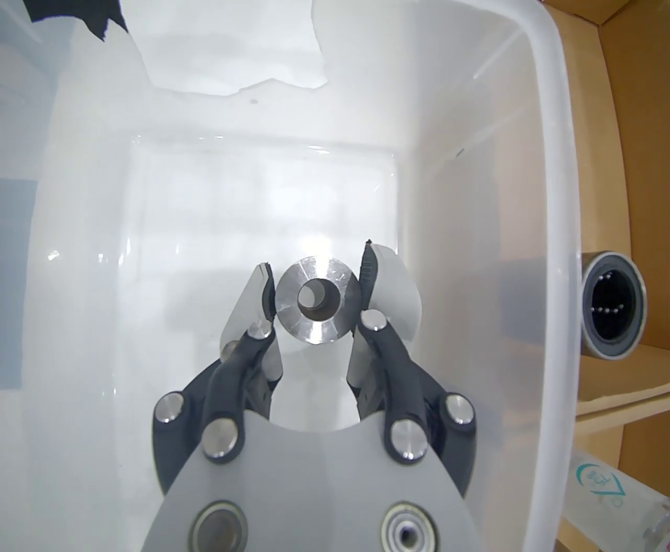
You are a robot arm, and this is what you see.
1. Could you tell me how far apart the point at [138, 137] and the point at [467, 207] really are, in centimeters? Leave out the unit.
18.5
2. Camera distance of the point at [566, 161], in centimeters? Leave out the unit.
7.3
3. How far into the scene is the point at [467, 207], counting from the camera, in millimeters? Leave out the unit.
108
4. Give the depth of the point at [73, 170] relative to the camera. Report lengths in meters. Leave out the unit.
0.118
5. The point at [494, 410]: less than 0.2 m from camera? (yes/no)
yes
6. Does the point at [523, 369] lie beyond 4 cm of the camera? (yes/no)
yes
